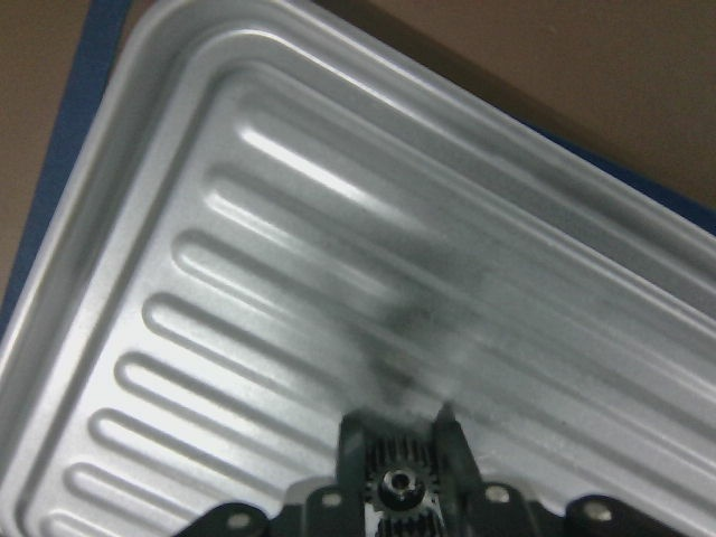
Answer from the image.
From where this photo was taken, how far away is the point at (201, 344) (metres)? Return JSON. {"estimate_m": 0.150}
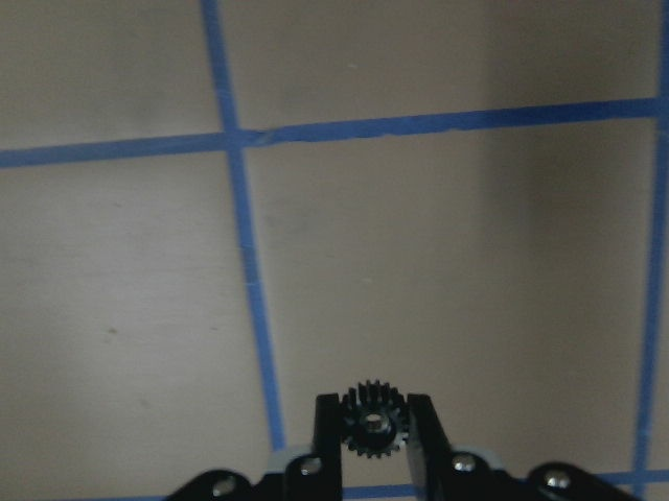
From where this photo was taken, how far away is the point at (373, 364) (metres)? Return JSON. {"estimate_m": 0.300}
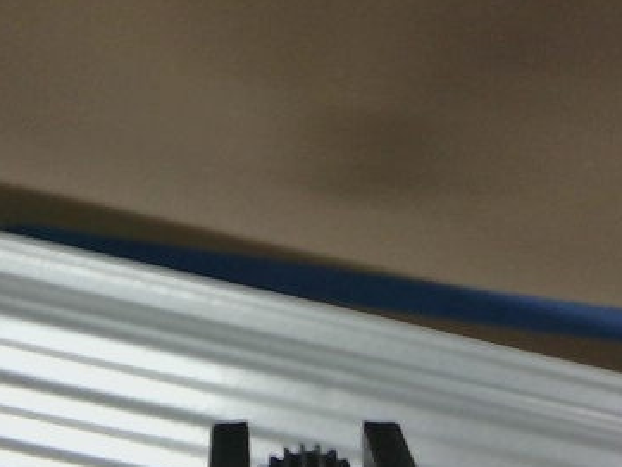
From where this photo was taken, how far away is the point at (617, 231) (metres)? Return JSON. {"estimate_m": 0.241}
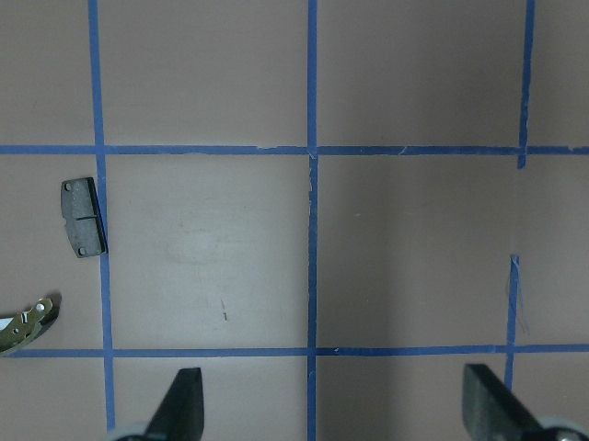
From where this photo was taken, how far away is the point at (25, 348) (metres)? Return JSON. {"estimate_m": 0.501}
